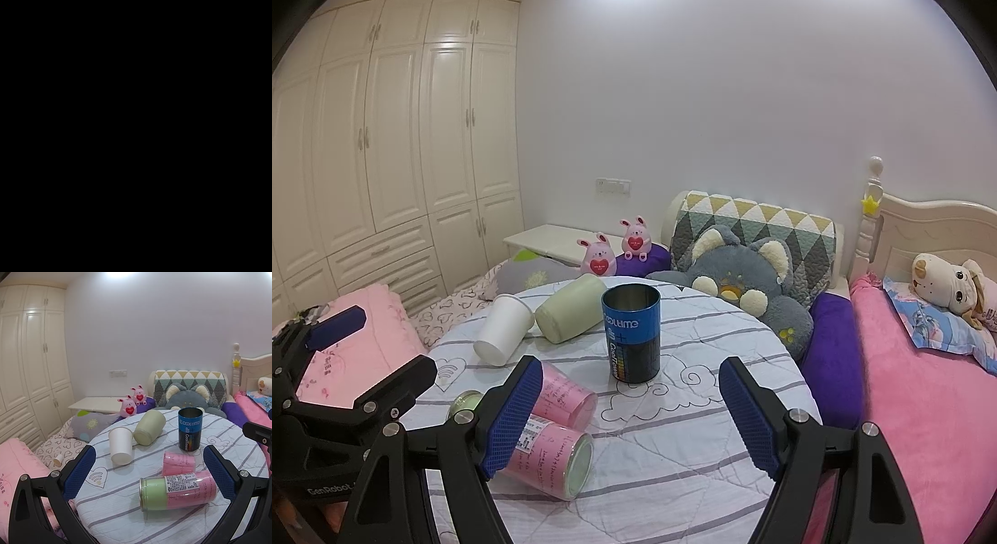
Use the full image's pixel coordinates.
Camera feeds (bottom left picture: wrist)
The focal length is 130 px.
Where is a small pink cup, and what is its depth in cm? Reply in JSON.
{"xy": [179, 463], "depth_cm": 23.6}
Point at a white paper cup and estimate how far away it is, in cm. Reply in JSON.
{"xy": [120, 446], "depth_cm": 30.5}
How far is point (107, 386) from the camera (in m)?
1.618
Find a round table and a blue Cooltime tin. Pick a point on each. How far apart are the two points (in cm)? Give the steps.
Round table: pixel (236, 455), depth ≈ 28.2 cm
Blue Cooltime tin: pixel (190, 431), depth ≈ 30.9 cm
Gap in the image plane ≈ 15.6 cm
Depth gap = 30.9 − 28.2 = 2.7 cm
Distance = √(gap in the image plane² + depth gap²) = √(15.6² + 2.7²) = 15.8 cm
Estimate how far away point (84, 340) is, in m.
1.445
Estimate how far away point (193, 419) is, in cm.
29.5
